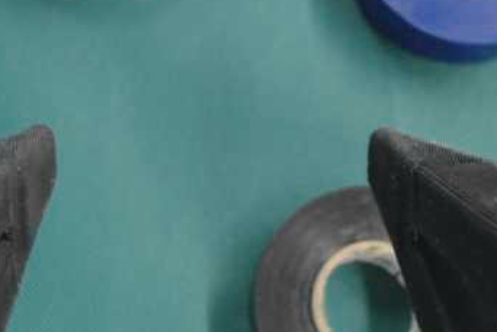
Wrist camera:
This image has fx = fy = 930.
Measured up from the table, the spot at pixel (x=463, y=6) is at 1.9 cm.
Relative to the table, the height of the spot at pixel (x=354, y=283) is 0.0 cm.
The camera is 28.3 cm above the table.
